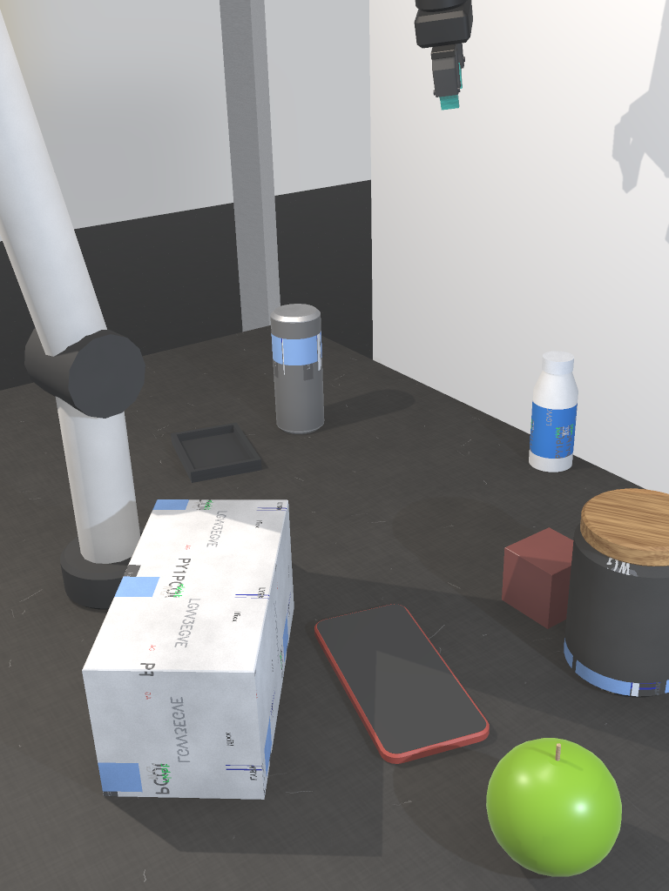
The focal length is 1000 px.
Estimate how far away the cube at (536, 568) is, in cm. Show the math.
Real size ≈ 6.9 cm
Opposite edges: (532, 619), (540, 531)
Size in pixels = √((540 − 532)² + (619 − 531)²) = 88 px
Distance = focal length × real size ÷ size in pixels = 1000 × 6.9 ÷ 88 = 78.4 cm
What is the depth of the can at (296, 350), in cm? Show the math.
Real size ≈ 14.0 cm
Opposite edges: (294, 303), (302, 433)
Size in pixels = √((302 − 294)² + (433 − 303)²) = 130 px
Distance = focal length × real size ÷ size in pixels = 1000 × 14.0 ÷ 130 = 107.7 cm
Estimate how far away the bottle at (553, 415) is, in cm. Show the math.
Real size ≈ 12.0 cm
Opposite edges: (549, 471), (558, 351)
Size in pixels = √((558 − 549)² + (471 − 351)²) = 120 px
Distance = focal length × real size ÷ size in pixels = 1000 × 12.0 ÷ 120 = 100.0 cm
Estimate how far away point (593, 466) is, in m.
1.00
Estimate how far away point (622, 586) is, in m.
0.65
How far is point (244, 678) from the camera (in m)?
0.57
